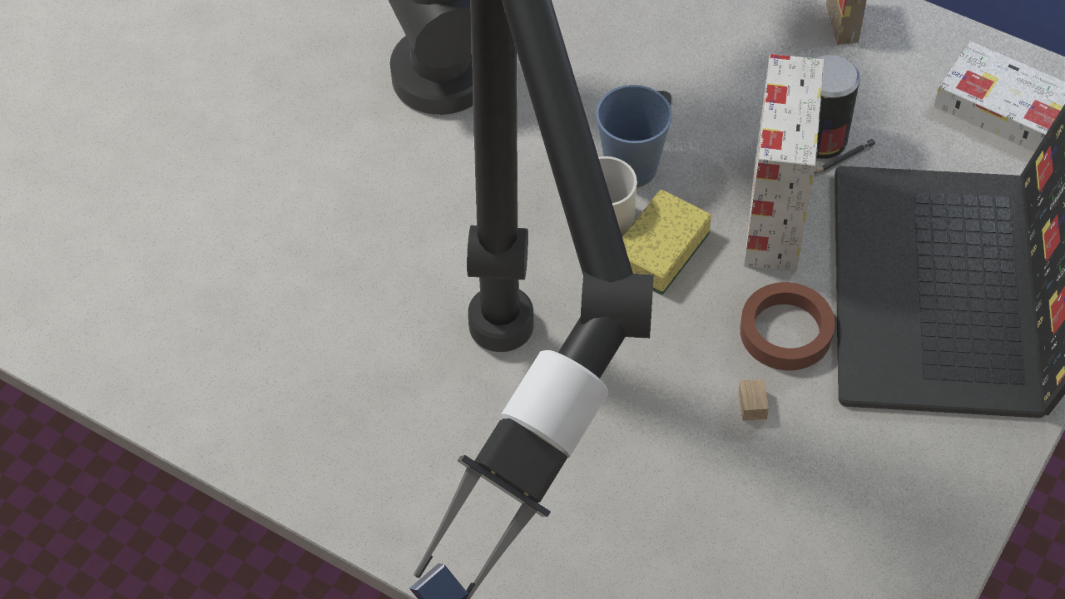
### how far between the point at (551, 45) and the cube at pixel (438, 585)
About 0.48 m.

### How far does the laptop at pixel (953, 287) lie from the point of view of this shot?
About 2.15 m.

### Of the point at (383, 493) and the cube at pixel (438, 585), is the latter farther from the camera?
No.

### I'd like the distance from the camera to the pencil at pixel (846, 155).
About 2.27 m.

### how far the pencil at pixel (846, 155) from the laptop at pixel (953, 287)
About 0.22 m.

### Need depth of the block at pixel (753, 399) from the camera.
About 2.06 m.

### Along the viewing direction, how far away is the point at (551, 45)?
About 1.65 m.

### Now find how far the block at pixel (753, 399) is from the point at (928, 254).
About 0.30 m.

